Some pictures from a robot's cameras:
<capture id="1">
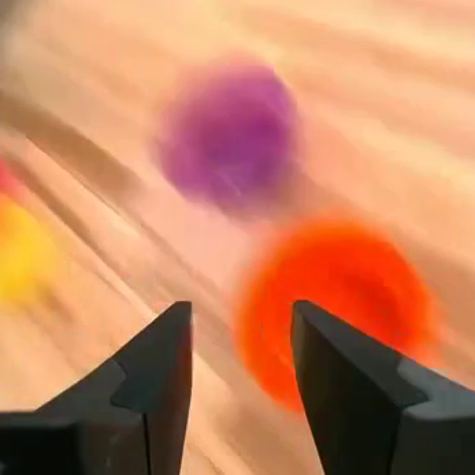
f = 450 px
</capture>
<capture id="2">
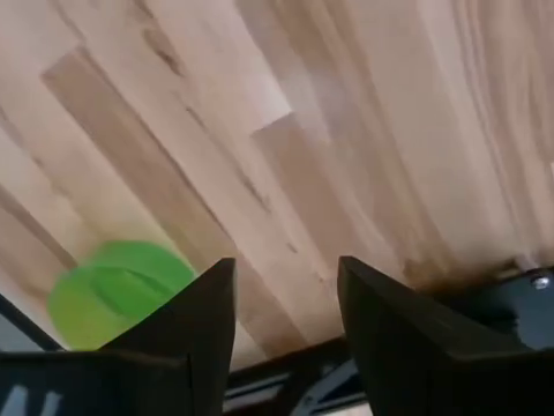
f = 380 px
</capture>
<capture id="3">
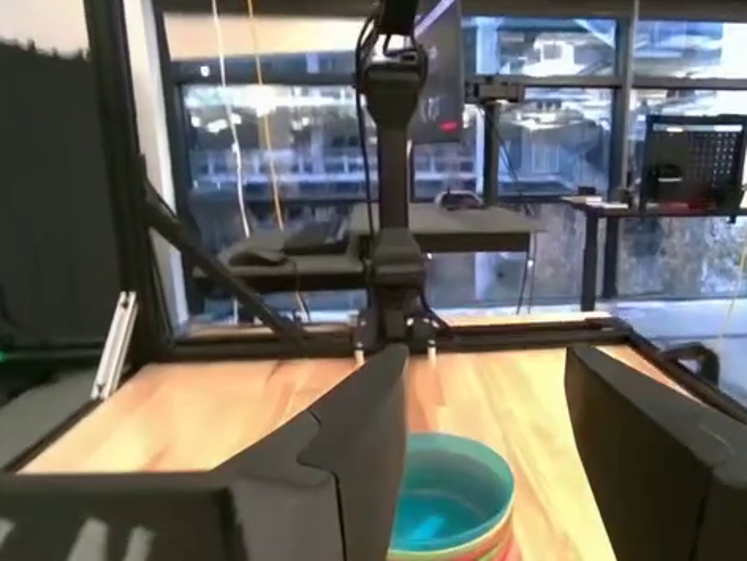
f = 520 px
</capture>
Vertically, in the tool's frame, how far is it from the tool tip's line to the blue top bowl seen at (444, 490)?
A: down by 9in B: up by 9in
A
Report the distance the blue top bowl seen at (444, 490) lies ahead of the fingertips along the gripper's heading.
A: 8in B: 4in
A
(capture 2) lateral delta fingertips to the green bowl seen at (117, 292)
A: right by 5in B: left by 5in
B
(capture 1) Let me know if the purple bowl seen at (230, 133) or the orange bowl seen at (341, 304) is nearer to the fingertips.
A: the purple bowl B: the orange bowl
B
